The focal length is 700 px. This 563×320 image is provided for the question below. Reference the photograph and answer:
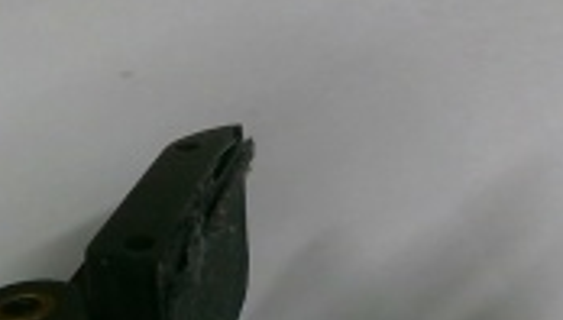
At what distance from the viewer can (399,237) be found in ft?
0.423

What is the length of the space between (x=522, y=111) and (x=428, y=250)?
0.138 feet

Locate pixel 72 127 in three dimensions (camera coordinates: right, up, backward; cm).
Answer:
(-3.7, 0.6, -13.4)

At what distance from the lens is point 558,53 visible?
0.520 feet

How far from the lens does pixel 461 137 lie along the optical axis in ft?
0.467

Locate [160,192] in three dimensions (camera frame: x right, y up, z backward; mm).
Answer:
(-13, -4, -82)

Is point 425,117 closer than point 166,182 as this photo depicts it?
No

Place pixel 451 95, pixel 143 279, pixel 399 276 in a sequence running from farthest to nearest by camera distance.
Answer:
pixel 451 95
pixel 399 276
pixel 143 279

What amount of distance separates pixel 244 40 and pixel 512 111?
0.195 feet

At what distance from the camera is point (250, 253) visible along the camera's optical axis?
0.408ft

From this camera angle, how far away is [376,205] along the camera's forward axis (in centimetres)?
13.2

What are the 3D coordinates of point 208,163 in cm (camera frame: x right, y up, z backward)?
(-0.9, 0.0, -8.8)

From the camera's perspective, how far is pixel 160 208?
78 mm

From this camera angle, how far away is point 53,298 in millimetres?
70

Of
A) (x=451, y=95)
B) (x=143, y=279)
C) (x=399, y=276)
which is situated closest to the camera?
(x=143, y=279)

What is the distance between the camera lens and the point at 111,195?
12.8cm

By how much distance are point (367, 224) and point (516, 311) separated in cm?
3.1

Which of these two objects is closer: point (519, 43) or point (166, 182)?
point (166, 182)

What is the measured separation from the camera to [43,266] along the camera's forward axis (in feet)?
0.392

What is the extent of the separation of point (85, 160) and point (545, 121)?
94 mm

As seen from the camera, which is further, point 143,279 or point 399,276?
point 399,276

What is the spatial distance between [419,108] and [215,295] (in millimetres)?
75
